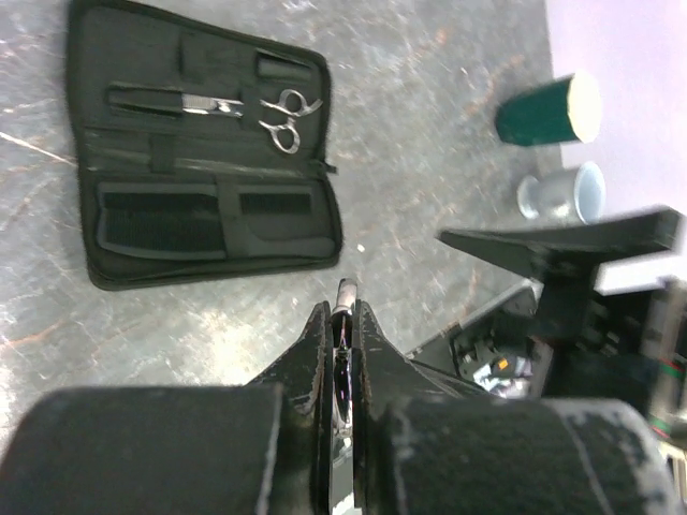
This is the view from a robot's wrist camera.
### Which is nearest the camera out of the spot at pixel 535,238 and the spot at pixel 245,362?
The spot at pixel 535,238.

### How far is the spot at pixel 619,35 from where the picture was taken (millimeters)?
634 mm.

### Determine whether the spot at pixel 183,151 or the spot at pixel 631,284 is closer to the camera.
The spot at pixel 183,151.

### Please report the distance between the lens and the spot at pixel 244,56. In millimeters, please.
363 mm.

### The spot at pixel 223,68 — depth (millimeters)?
355 mm.

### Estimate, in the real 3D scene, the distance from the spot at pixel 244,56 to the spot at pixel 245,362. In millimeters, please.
276 mm.

